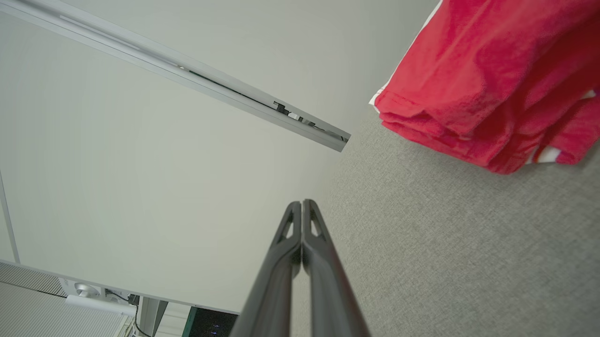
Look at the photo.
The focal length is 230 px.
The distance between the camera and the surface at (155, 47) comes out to 0.586 m.
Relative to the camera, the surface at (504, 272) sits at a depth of 0.119 m.
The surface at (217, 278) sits 0.904 m from the camera.
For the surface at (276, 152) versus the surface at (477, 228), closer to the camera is the surface at (477, 228).
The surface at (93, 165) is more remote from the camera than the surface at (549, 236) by 0.591 m.
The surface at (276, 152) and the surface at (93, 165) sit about 0.563 m from each other.
